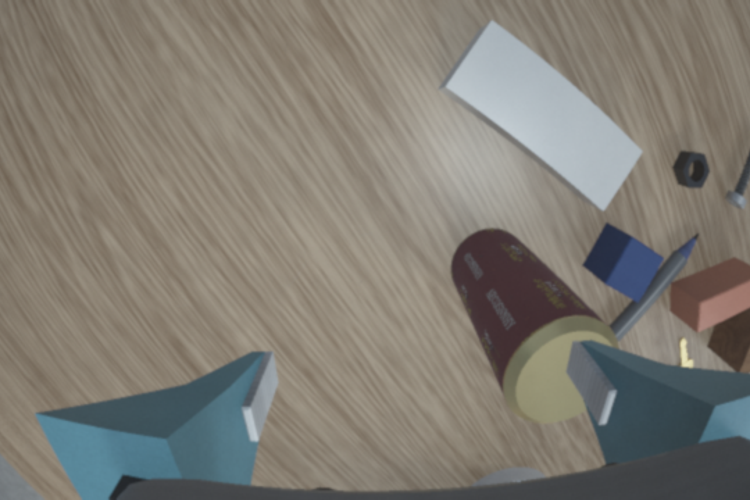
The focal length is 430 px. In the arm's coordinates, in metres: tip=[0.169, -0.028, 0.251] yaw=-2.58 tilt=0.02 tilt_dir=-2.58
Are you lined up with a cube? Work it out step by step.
Cube: at (622, 261)
Where the gripper would land: (392, 204)
Error right in the image ≈ 0.148 m
Error up in the image ≈ -0.031 m
Image right, in the arm's axes = (cos(yaw), sin(yaw)) = (cos(-2.58), sin(-2.58)) = (-0.846, -0.533)
Image up, in the arm's axes = (-sin(yaw), cos(yaw)) = (0.533, -0.846)
Move = error right * image right + error up * image up = 0.148 * (-0.846, -0.533) + (-0.031) * (0.533, -0.846) = (-0.142, -0.053) m
Target = tip + move = (0.169, -0.028) + (-0.142, -0.053) = (0.027, -0.081) m
Distance to move = sqrt((-0.142)^2 + (-0.053)^2) = 0.152 m
Lined up (within 0.02 m)? 0.152 >= 0.02, so no
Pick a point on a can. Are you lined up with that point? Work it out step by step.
Can: at (525, 322)
Where the gripper would land: (392, 204)
Error right in the image ≈ 0.048 m
Error up in the image ≈ -0.022 m
Image right, in the arm's axes = (cos(yaw), sin(yaw)) = (cos(-2.58), sin(-2.58)) = (-0.846, -0.533)
Image up, in the arm's axes = (-sin(yaw), cos(yaw)) = (0.533, -0.846)
Move = error right * image right + error up * image up = 0.048 * (-0.846, -0.533) + (-0.022) * (0.533, -0.846) = (-0.052, -0.007) m
Target = tip + move = (0.169, -0.028) + (-0.052, -0.007) = (0.117, -0.035) m
Distance to move = sqrt((-0.052)^2 + (-0.007)^2) = 0.052 m
Lined up (within 0.02 m)? 0.052 >= 0.02, so no
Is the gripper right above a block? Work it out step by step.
Block: at (542, 114)
Where the gripper would land: (392, 204)
Error right in the image ≈ 0.086 m
Error up in the image ≈ 0.058 m
Image right, in the arm's axes = (cos(yaw), sin(yaw)) = (cos(-2.58), sin(-2.58)) = (-0.846, -0.533)
Image up, in the arm's axes = (-sin(yaw), cos(yaw)) = (0.533, -0.846)
Move = error right * image right + error up * image up = 0.086 * (-0.846, -0.533) + 0.058 * (0.533, -0.846) = (-0.042, -0.095) m
Target = tip + move = (0.169, -0.028) + (-0.042, -0.095) = (0.127, -0.123) m
Distance to move = sqrt((-0.042)^2 + (-0.095)^2) = 0.104 m
Lined up (within 0.02 m)? 0.104 >= 0.02, so no
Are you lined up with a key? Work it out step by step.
Key: at (684, 354)
Where the gripper would land: (392, 204)
Error right in the image ≈ 0.265 m
Error up in the image ≈ -0.136 m
Image right, in the arm's axes = (cos(yaw), sin(yaw)) = (cos(-2.58), sin(-2.58)) = (-0.846, -0.533)
Image up, in the arm's axes = (-sin(yaw), cos(yaw)) = (0.533, -0.846)
Move = error right * image right + error up * image up = 0.265 * (-0.846, -0.533) + (-0.136) * (0.533, -0.846) = (-0.297, -0.026) m
Target = tip + move = (0.169, -0.028) + (-0.297, -0.026) = (-0.128, -0.054) m
Distance to move = sqrt((-0.297)^2 + (-0.026)^2) = 0.298 m
Lined up (within 0.02 m)? 0.298 >= 0.02, so no
